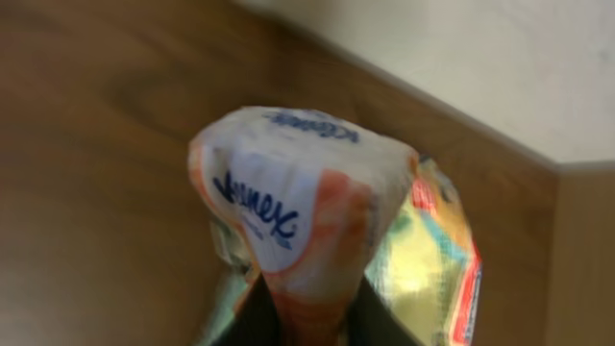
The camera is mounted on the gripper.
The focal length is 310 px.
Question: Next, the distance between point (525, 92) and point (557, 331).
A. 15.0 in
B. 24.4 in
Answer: A. 15.0 in

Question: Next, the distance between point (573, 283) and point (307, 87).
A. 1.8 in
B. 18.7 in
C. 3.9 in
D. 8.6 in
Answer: B. 18.7 in

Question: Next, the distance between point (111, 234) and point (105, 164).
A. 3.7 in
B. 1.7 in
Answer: B. 1.7 in

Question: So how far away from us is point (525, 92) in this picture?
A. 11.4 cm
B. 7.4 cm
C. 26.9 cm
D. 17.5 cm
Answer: C. 26.9 cm

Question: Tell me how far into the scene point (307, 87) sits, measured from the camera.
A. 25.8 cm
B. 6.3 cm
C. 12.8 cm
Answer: A. 25.8 cm

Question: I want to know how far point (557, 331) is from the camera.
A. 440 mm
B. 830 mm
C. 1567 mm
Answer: A. 440 mm

